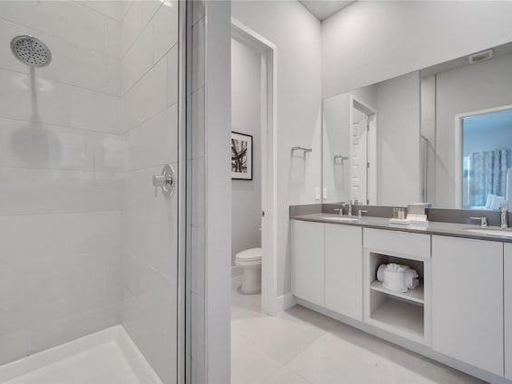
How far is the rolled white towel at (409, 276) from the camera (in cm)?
170.7
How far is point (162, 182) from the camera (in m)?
1.032
